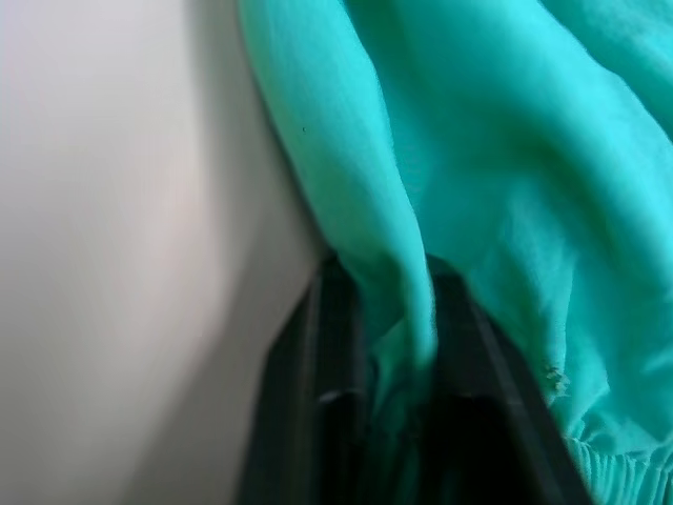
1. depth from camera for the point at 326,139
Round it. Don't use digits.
Seven centimetres
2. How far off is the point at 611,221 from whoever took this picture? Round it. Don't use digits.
Eight centimetres
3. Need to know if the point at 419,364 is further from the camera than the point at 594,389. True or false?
False
